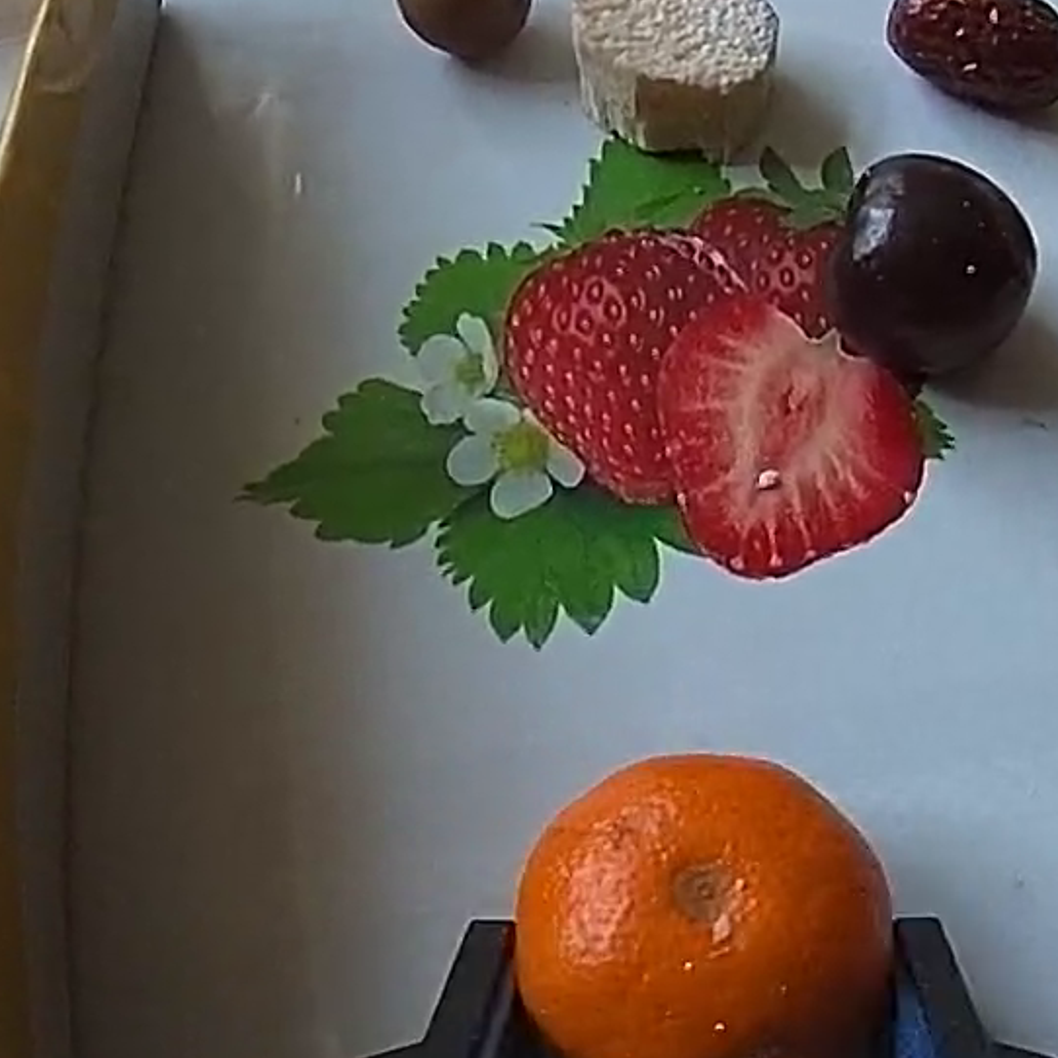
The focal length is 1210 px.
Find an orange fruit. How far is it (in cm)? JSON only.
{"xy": [699, 912], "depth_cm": 10.2}
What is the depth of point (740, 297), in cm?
15.8
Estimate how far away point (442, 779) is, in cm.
13.7
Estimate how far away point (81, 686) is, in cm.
13.8
